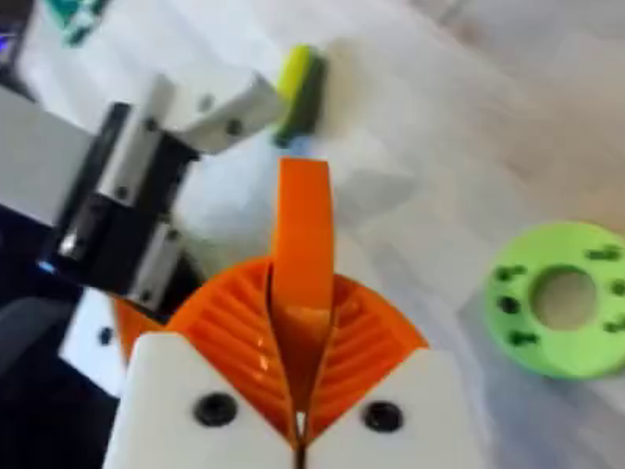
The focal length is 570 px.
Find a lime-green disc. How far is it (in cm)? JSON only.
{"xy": [585, 352], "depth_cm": 30.9}
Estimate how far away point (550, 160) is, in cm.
36.2
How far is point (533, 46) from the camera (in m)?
0.39
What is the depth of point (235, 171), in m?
0.52
